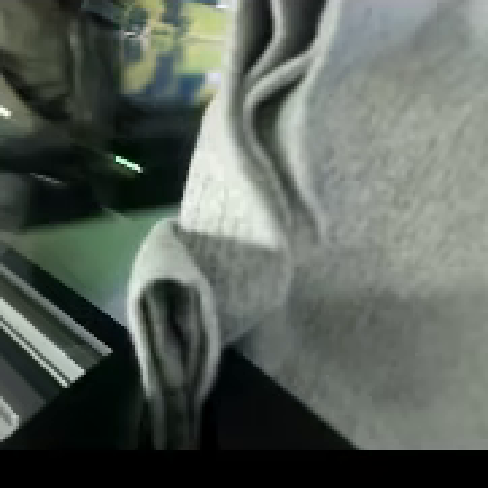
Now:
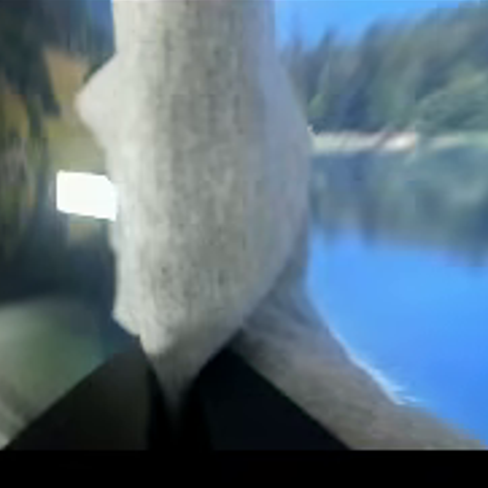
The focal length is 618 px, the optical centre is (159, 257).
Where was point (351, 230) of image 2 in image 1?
out of view
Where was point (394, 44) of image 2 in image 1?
out of view
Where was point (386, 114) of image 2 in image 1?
out of view
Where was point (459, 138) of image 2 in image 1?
out of view
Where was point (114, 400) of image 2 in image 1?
on the gripper
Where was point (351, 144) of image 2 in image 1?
out of view
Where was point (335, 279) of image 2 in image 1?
out of view
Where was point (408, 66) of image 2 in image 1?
out of view
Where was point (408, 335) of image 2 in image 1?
out of view
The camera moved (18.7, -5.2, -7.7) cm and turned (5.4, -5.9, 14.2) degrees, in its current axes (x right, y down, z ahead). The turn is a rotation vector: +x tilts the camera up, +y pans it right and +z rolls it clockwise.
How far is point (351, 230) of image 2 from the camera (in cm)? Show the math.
In image 1: out of view, so can't triangulate
Estimated depth ≈ 31.3 cm
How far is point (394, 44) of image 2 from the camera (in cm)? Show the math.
In image 1: out of view, so can't triangulate
Estimated depth ≈ 27.7 cm
